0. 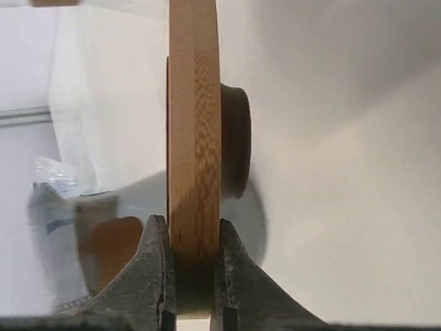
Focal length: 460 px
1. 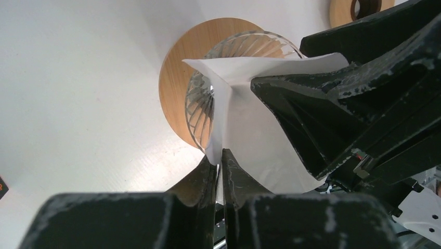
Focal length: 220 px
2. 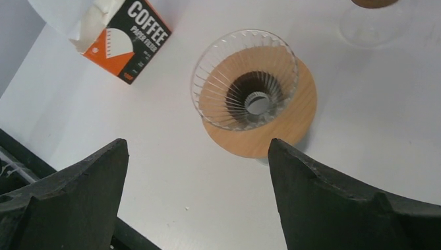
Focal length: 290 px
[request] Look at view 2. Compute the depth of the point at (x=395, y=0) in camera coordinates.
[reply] 335 millimeters
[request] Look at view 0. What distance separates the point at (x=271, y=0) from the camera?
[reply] 244 millimeters
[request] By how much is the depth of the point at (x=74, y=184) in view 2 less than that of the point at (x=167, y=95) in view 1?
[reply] 98 millimeters
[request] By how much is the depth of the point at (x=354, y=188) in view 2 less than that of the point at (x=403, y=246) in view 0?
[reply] 103 millimeters
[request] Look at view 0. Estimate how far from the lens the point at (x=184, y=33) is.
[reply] 117 millimeters
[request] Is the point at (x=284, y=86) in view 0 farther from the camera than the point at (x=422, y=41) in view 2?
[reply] no
